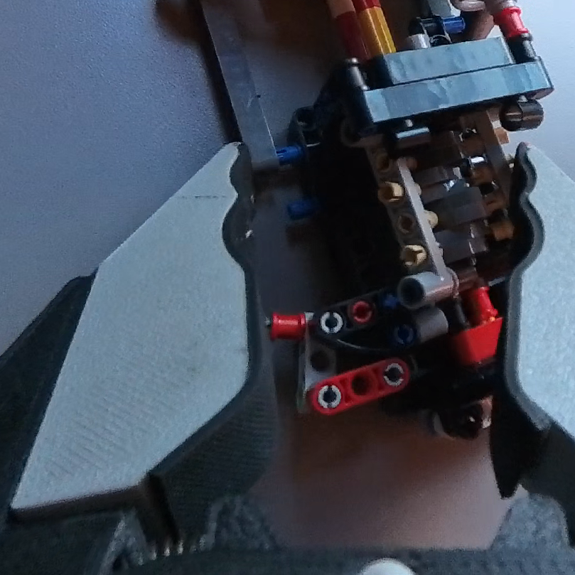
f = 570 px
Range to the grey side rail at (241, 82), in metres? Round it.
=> 0.16 m
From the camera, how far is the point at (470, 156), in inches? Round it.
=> 5 in
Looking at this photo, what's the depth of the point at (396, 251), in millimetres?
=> 138 mm
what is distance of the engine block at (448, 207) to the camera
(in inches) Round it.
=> 5 in
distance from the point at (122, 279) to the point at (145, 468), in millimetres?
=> 35 mm
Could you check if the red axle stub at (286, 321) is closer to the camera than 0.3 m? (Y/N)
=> Y
